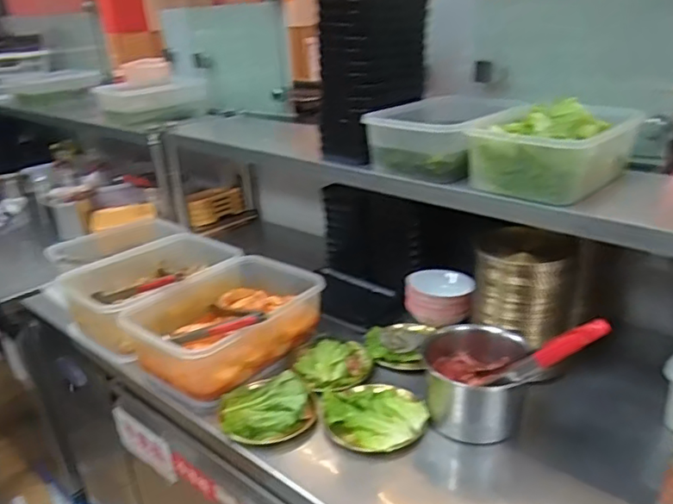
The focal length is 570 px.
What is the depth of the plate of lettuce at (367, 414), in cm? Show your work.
Edge pixels: (320, 414), (429, 415)
Actual size ≈ 18.0 cm
Size in the image = √((429 - 320)² + (415 - 414)²) = 109 px
Distance = focal length · actual size / size in the image = 570 · 18.0 / 109 = 94.1 cm
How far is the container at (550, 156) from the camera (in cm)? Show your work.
Edge pixels: (465, 134), (642, 122)
Actual size ≈ 31.7 cm
Size in the image = √((642 - 465)² + (134 - 122)²) = 177 px
Distance = focal length · actual size / size in the image = 570 · 31.7 / 177 = 102.1 cm
